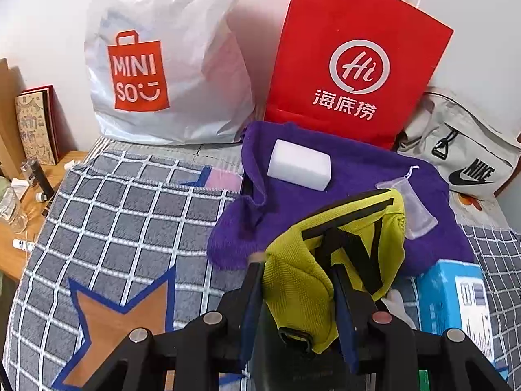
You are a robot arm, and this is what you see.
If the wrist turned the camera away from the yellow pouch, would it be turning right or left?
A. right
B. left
B.
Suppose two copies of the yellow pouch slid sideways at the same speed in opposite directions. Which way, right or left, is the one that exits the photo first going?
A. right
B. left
A.
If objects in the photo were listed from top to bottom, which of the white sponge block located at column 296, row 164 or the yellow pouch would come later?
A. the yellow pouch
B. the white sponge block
A.
